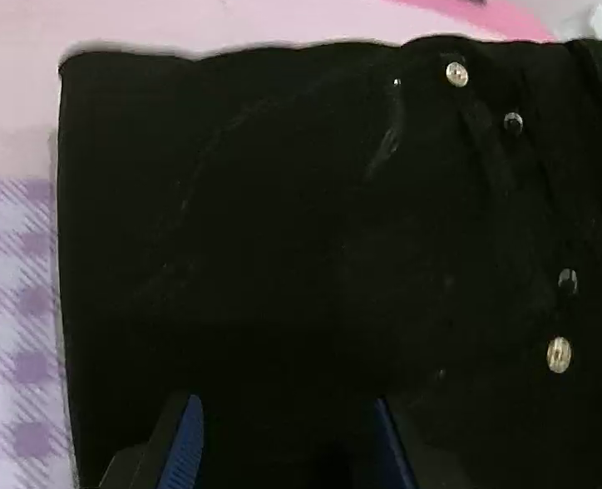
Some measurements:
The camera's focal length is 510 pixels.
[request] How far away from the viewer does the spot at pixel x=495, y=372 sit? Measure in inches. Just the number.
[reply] 6.1
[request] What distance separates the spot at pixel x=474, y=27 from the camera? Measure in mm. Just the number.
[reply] 495
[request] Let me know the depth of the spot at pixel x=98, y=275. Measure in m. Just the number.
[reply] 0.138
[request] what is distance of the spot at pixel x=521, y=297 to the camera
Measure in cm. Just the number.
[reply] 16.7
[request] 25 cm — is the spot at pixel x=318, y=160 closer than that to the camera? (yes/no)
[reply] Yes
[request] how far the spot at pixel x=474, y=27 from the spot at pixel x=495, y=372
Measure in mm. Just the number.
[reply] 453
